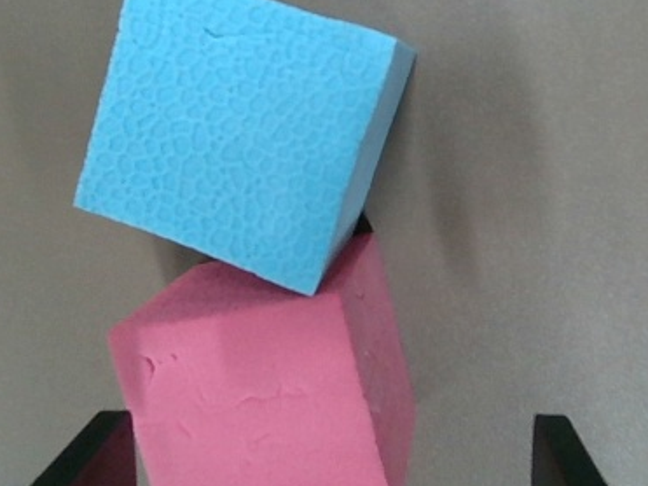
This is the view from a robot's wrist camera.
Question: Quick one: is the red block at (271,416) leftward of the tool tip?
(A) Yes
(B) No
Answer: (A) Yes

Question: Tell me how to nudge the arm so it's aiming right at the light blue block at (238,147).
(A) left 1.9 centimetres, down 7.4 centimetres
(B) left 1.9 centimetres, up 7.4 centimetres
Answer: (B) left 1.9 centimetres, up 7.4 centimetres

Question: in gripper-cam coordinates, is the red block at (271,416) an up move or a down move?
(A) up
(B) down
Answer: (A) up

